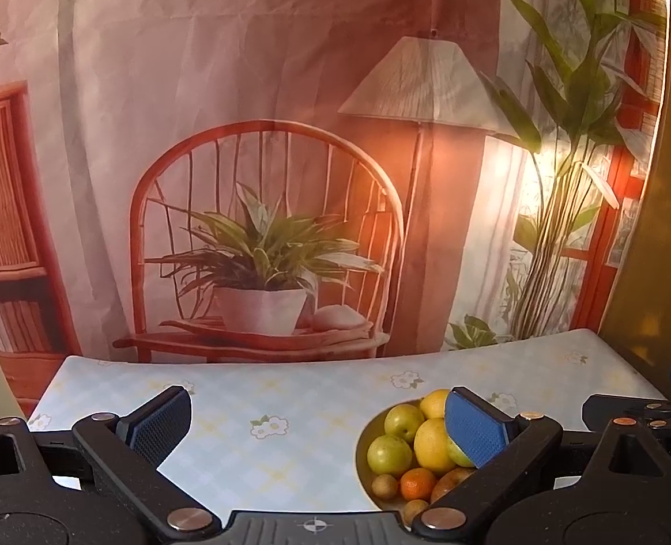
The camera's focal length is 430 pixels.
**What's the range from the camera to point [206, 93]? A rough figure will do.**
approx. 49 centimetres

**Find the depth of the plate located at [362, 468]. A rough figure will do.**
approx. 41 centimetres

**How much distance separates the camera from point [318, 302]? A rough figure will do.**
approx. 66 centimetres

